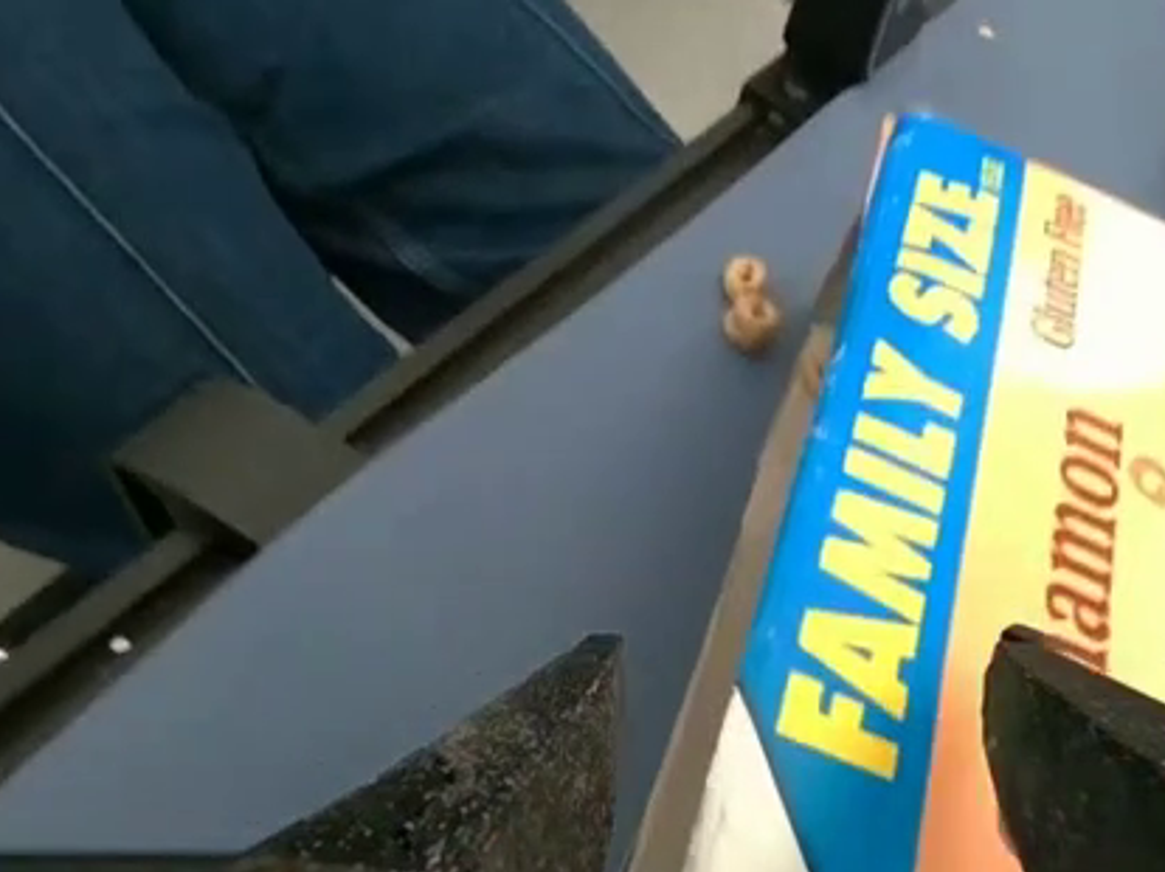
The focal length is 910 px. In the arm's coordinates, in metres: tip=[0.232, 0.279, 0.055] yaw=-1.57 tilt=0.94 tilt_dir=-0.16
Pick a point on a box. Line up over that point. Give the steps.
Box: pixel (1146, 459)
Going straight down, the gripper lands at: (797, 664)
Gap right in the image ≈ 0.060 m
Gap up in the image ≈ 0.040 m
Image right, in the arm's axes = (cos(yaw), sin(yaw)) = (cos(-1.57), sin(-1.57)) = (0.001, -1.000)
Image up, in the arm's axes = (-sin(yaw), cos(yaw)) = (1.000, 0.001)
Move = gap right × image right + gap up × image up = 0.060 × (0.001, -1.000) + 0.040 × (1.000, 0.001) = (0.040, -0.060) m
Target = tip + move = (0.232, 0.279) + (0.040, -0.060) = (0.272, 0.219) m
Distance to move = √(0.040² + (-0.060)²) = 0.072 m
Lined up before moving (within 0.02 m)? 0.072 ≥ 0.02, so no
